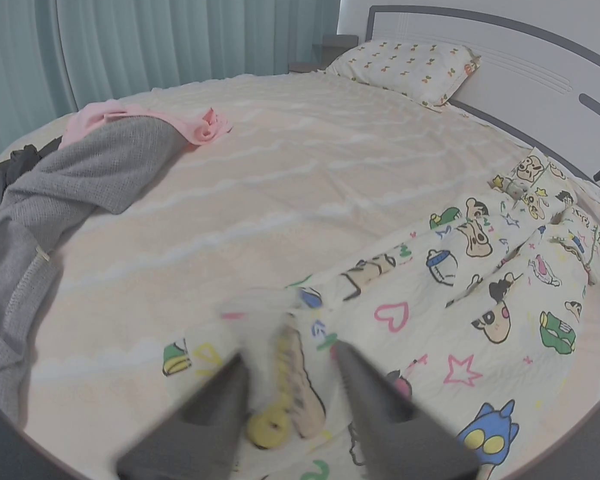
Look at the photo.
* **pixel 352,188 distance to camera (inches):** 9
* **measured distance pixel 243,28 to pixel 203,257 (inches):** 56
* **measured distance pixel 147,347 to pixel 156,147 (inches):** 9
* **sensor-to-pixel 271,204 distance (inches):** 8
* **pixel 203,257 camera distance (inches):** 6
* **depth at pixel 156,147 (inches):** 9
* **pixel 147,347 depth estimate (inches):** 5
